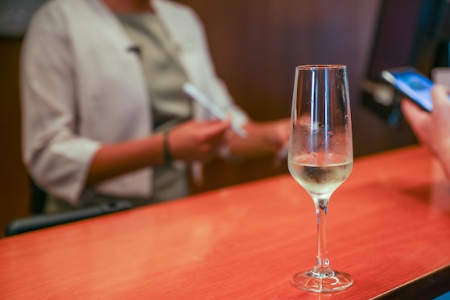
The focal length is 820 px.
- Estimate how far the bracelet at <166, 149> lies from the smartphone at <423, 93> in the physical scene. Measure in mm. No need to be exact. Answer in JSON.
- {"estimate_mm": 437}
- I'd like the distance from the camera to the glass stem. Measure in mm. No need to be exact. Answer in JSON.
- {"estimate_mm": 798}
- Along the camera's viewing axis, how much farther is the bracelet at <166, 149> than the champagne flute at <320, 156>, in mm? No need to be exact. Answer in JSON.
- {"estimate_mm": 525}
